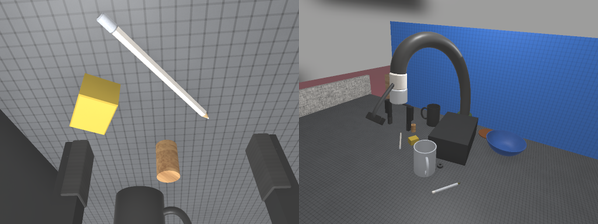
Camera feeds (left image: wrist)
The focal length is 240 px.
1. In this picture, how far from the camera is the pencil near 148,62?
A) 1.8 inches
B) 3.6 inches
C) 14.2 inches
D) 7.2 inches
D)
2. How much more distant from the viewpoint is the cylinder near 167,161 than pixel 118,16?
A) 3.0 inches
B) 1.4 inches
A)
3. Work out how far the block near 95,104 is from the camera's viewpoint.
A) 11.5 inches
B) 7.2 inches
B)
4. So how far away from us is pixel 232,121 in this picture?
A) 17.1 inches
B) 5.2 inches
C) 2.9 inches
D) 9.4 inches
D)
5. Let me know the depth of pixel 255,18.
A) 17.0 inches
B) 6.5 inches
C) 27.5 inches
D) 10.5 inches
B)
